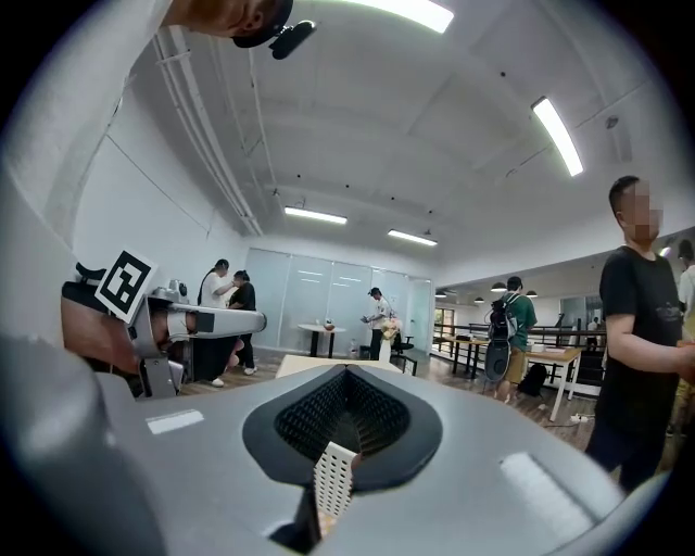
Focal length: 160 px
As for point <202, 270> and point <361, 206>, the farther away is point <361, 206>.
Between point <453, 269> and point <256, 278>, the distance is 16ft.
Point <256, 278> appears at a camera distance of 11ft.
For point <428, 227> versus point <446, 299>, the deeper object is point <446, 299>.
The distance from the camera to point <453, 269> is 13ft.
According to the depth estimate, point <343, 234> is 14ft from the camera.
